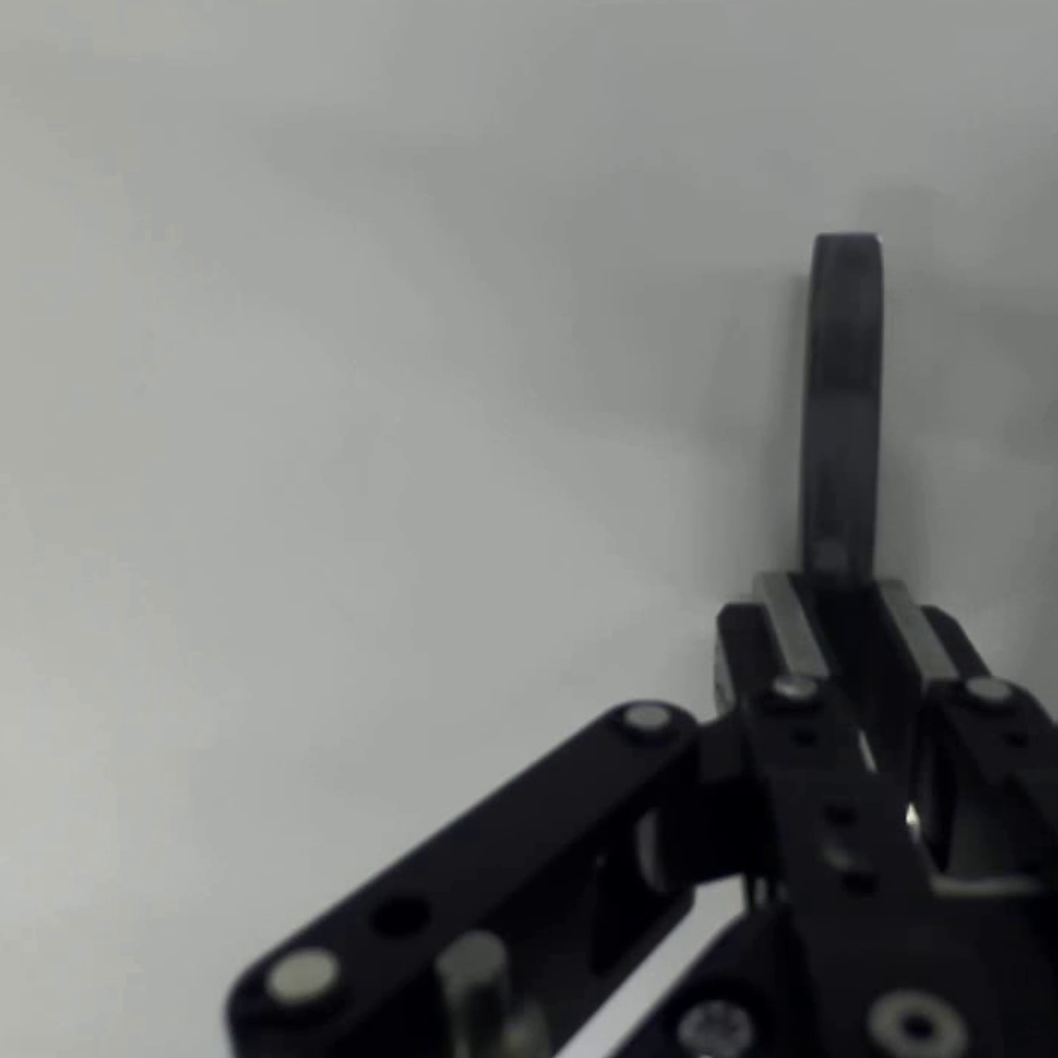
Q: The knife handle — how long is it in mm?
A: 53
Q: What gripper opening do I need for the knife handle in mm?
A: 12
